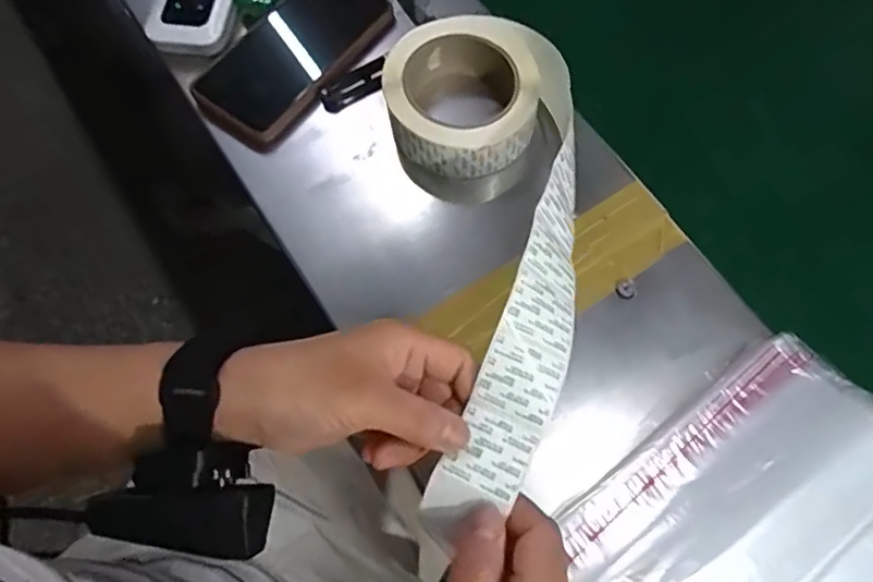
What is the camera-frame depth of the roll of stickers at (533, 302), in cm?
38.0
